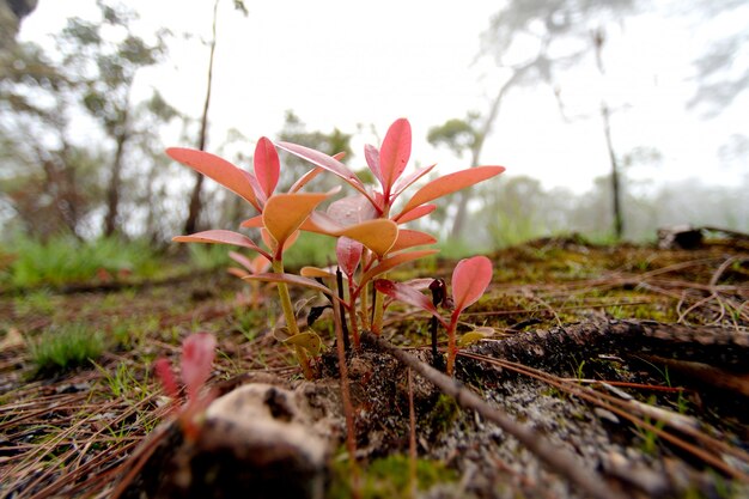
How far off is the pink leaf at pixel (450,184) from whoever took this picture? 15.4 cm
Distance of the small sprout at pixel (346,224) from the lens? 15.2 cm
Distance of the pink leaf at pixel (450,184) relative to the plant stem at pixel (291,320)? 8.8 cm
